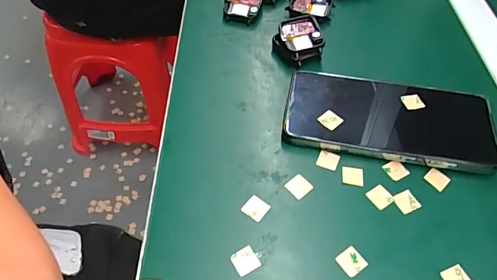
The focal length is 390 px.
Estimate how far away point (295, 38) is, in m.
0.358
